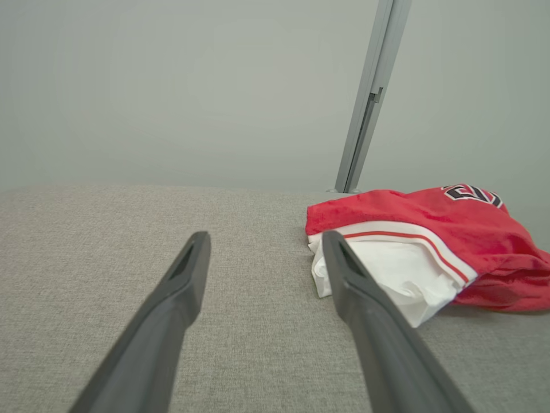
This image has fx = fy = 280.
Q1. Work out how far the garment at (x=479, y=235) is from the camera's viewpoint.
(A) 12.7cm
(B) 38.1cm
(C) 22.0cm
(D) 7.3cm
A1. (C) 22.0cm

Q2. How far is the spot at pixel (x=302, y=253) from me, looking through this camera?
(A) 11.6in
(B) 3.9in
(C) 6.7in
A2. (A) 11.6in

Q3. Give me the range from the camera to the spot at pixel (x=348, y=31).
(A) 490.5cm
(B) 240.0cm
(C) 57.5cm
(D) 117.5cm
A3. (C) 57.5cm

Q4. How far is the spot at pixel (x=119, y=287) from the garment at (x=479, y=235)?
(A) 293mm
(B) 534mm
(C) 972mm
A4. (A) 293mm

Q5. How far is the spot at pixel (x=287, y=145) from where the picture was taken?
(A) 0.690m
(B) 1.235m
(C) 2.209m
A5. (A) 0.690m

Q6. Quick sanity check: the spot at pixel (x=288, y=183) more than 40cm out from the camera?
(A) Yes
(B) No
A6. (A) Yes

